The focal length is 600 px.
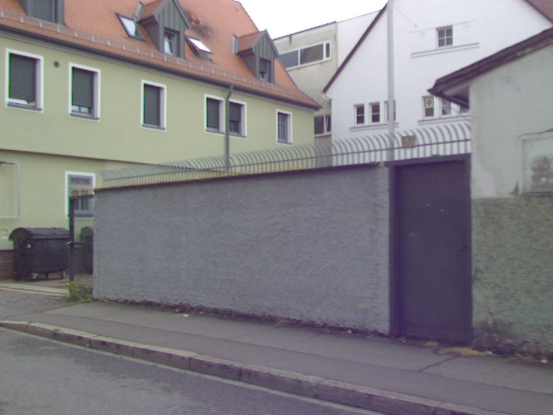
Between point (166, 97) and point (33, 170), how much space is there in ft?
17.3

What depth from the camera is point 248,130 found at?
967 inches

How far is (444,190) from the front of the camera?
6.80 meters

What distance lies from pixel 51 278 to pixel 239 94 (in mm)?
9886

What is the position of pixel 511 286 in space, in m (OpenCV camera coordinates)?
(2.46, 0.80, 6.01)

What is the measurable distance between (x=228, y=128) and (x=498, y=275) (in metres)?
18.4

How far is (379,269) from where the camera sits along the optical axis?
728cm

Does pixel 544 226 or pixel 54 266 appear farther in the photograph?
pixel 54 266

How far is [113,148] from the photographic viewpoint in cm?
2025

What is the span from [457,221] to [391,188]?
3.05 ft

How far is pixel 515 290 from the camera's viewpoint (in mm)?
5976

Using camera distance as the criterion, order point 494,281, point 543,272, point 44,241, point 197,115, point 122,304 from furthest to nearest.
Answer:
point 197,115
point 44,241
point 122,304
point 494,281
point 543,272

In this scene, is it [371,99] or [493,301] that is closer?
[493,301]

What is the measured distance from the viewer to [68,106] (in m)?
19.1

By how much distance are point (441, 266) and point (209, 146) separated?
56.1 ft

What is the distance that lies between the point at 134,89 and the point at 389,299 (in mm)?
15683

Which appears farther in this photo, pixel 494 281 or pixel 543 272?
pixel 494 281

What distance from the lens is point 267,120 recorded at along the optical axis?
2536 cm

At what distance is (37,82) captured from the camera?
61.5 ft

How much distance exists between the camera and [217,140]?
76.8ft

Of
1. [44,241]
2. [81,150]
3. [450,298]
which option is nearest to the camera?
[450,298]

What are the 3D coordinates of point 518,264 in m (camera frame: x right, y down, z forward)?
(2.52, 0.58, 5.97)

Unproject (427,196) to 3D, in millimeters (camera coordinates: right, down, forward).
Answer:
(1791, -133, 6918)
